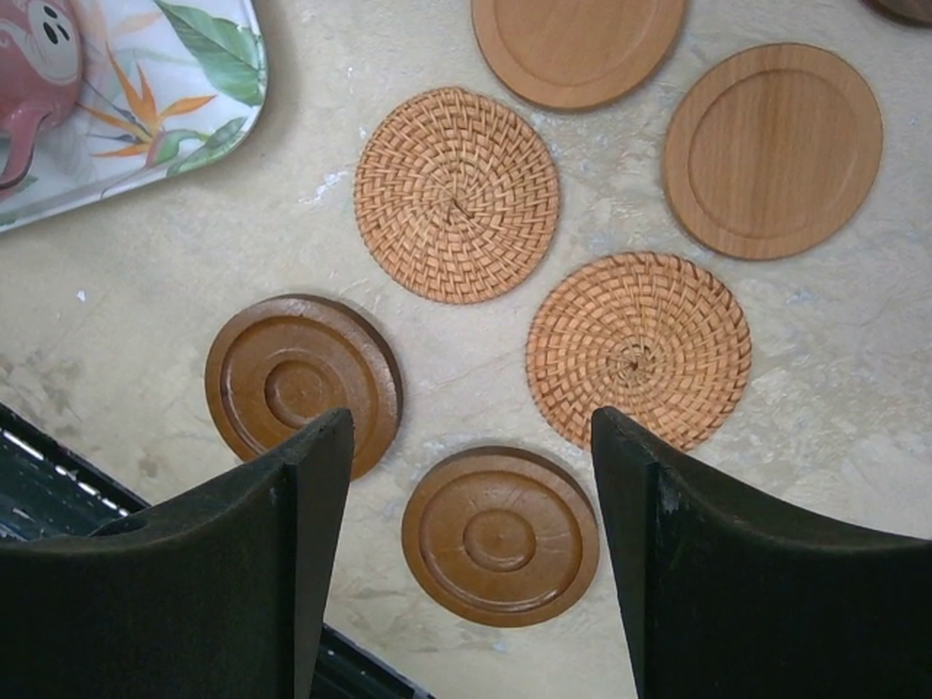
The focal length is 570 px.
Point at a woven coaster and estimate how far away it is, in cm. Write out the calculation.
Pixel: (457, 185)
Opposite edges: (364, 152), (548, 244)
Size in pixels = sqrt((548 - 364)^2 + (244 - 152)^2) = 206 px
Real size: about 9.8 cm
Distance from the camera = focal length * real size / size in pixels = 570 * 9.8 / 206 = 27.1 cm
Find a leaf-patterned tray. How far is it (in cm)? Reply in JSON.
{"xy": [172, 95], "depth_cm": 27.8}
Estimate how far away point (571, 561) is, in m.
0.31
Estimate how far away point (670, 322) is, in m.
0.27
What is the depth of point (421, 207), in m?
0.28
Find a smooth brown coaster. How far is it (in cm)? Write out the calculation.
Pixel: (775, 139)
Opposite edges: (666, 151), (880, 151)
Size in pixels = 880 - 666 = 214 px
Real size: about 8.9 cm
Distance from the camera = focal length * real size / size in pixels = 570 * 8.9 / 214 = 23.7 cm
